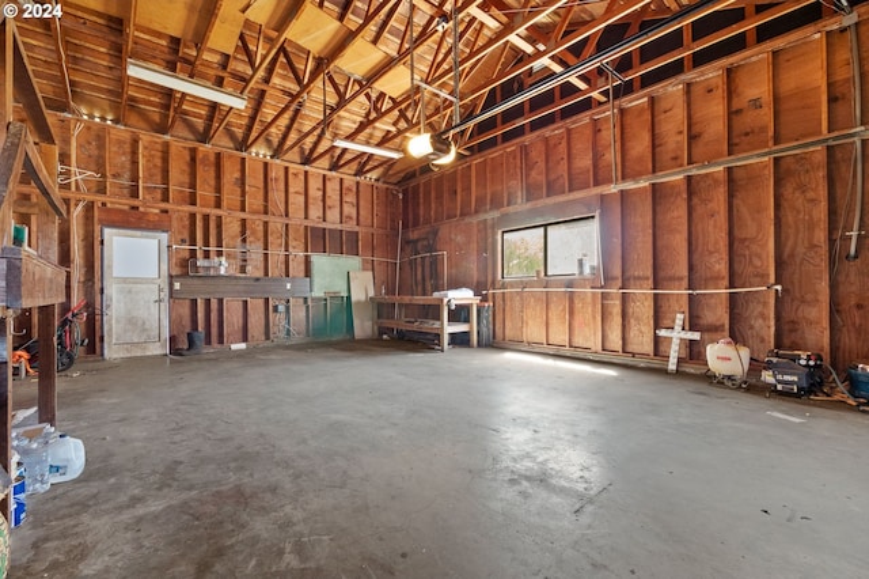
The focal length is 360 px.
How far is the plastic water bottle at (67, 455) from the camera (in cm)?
220.7
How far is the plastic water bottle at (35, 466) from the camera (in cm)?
212.7
